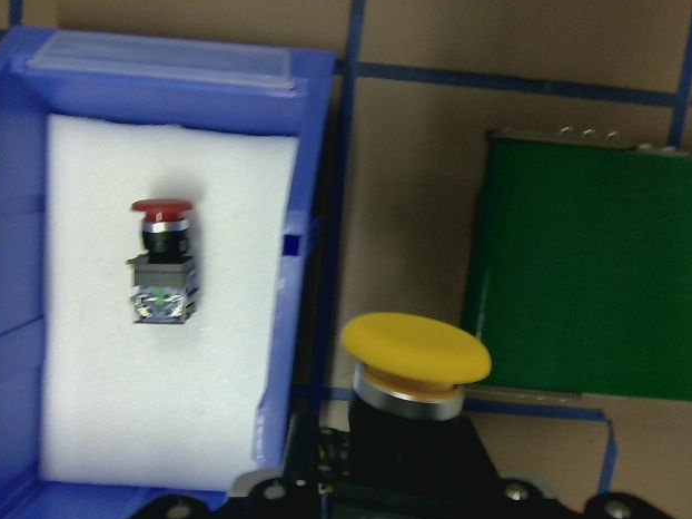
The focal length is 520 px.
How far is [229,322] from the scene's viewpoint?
1.191ft

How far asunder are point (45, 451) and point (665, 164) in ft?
1.511

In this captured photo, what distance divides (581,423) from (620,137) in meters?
0.222

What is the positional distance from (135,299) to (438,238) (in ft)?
0.705

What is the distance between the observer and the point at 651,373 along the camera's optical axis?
0.328 meters

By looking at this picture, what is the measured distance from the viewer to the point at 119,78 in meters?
0.304

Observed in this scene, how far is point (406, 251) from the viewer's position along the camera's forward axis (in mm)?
386

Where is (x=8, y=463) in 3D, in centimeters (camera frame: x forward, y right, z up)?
(34.1, -22.3, -13.5)

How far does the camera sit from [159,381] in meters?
0.369

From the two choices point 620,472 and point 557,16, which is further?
point 620,472

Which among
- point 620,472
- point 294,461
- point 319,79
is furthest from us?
point 620,472

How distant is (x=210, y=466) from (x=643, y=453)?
33.9cm

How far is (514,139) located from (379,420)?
22.7cm

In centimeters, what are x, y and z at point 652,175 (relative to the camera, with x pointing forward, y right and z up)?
(31.1, 18.6, 5.1)

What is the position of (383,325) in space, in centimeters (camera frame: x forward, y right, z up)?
(14.5, 1.0, -1.9)

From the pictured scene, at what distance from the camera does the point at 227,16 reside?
361mm

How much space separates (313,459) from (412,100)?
29.8cm

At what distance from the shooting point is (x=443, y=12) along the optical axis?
36.1 cm

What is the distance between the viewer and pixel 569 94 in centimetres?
36.9

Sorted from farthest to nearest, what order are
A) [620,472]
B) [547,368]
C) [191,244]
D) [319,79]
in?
[620,472] → [191,244] → [547,368] → [319,79]

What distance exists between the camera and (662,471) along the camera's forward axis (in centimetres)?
41.3

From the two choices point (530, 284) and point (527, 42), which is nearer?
point (530, 284)
